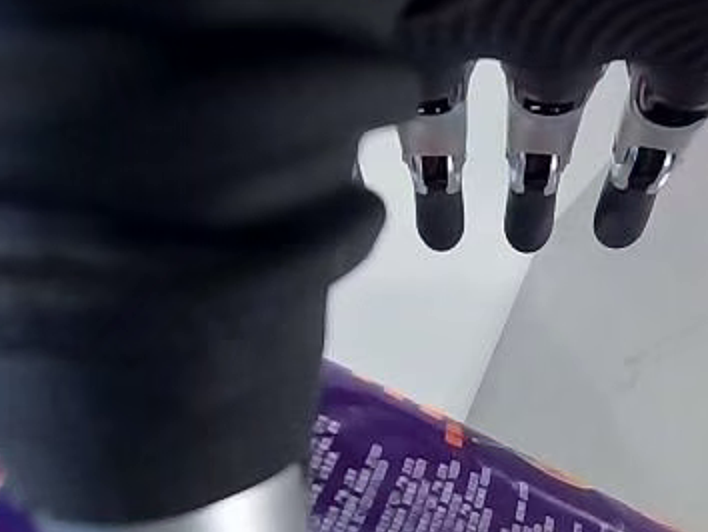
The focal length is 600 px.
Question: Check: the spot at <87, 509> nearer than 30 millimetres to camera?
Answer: nope

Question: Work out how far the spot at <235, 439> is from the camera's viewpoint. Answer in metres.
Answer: Around 0.061 metres.

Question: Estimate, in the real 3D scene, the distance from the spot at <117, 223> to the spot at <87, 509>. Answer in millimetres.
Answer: Best guess: 31 millimetres.

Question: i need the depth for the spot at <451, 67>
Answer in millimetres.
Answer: Its depth is about 87 millimetres.

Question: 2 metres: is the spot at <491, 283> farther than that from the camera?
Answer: nope

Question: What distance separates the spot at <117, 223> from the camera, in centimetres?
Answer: Close to 5.1 centimetres.

